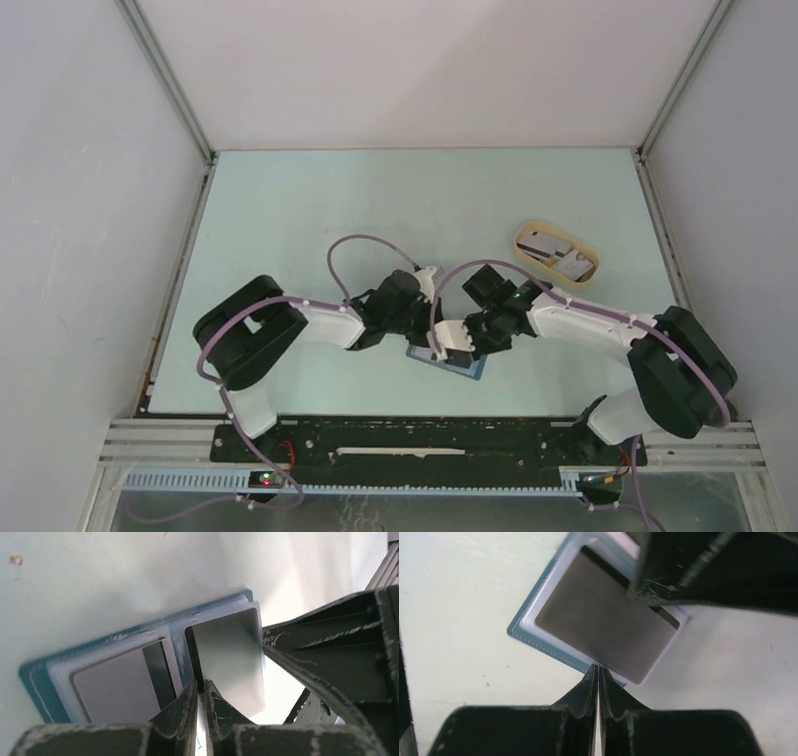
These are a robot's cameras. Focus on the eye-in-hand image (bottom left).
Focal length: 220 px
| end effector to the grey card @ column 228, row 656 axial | 19 millimetres |
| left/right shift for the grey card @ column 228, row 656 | 20 millimetres to the right |
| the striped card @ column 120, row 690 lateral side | Left |
